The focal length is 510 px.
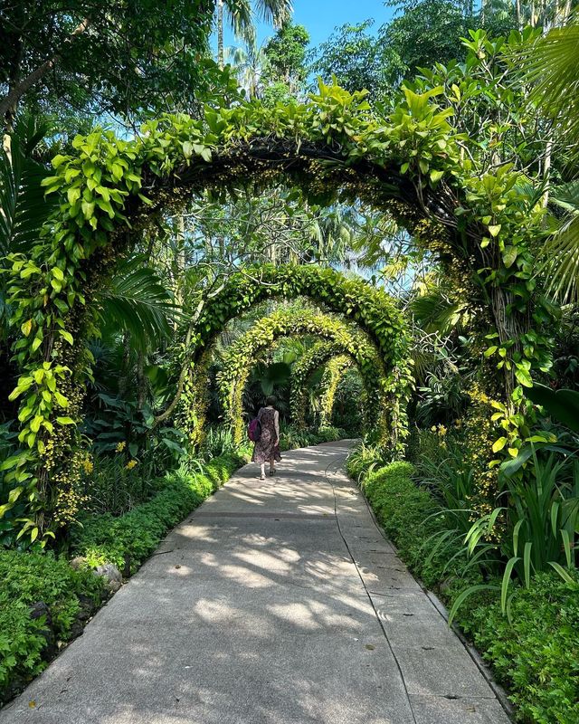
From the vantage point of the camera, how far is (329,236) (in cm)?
2805

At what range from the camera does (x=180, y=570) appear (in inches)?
176

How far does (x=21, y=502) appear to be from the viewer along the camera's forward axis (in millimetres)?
4031

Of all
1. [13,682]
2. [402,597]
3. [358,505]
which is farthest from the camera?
[358,505]

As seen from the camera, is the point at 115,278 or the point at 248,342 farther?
the point at 248,342

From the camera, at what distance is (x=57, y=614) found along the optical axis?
3.13 m

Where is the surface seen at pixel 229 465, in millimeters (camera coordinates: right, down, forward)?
(-1258, 2166, 10688)

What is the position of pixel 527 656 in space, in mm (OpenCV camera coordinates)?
(1181, 1459, 2533)

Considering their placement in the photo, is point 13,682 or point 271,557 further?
point 271,557

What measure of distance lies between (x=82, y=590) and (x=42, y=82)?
7.03 metres

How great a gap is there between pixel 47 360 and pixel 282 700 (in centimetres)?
297

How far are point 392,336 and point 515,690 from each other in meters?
6.47

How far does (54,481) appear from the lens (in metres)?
4.11

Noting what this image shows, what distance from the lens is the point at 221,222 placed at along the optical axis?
29.5 ft

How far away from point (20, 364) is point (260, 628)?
267cm

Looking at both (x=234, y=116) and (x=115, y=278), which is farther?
(x=115, y=278)

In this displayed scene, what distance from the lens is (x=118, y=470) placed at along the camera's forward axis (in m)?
5.87

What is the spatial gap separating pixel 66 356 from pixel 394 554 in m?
3.60

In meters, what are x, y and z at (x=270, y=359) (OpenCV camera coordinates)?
(-0.65, -0.08, 16.95)

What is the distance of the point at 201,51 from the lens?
632 centimetres

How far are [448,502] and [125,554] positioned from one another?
2.95 m

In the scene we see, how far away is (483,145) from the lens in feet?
17.2

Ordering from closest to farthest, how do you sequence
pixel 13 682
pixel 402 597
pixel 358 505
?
pixel 13 682 < pixel 402 597 < pixel 358 505
